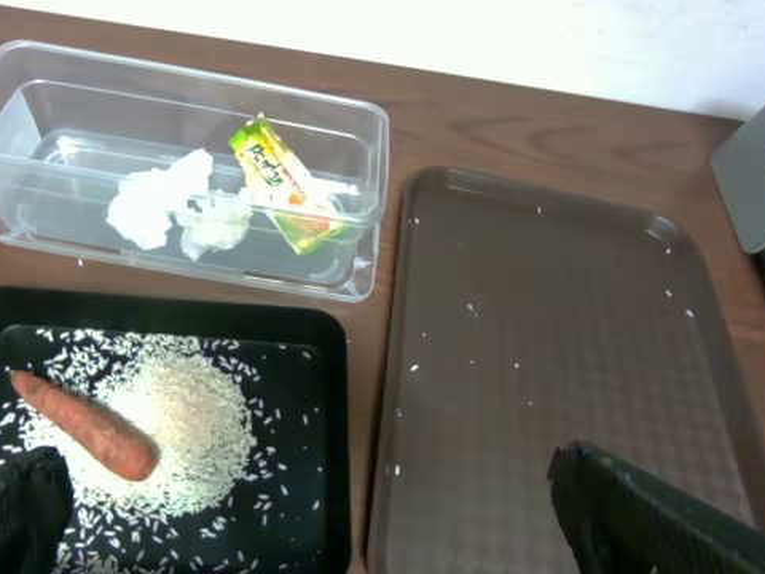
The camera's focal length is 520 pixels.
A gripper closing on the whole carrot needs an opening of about 2.5 centimetres.
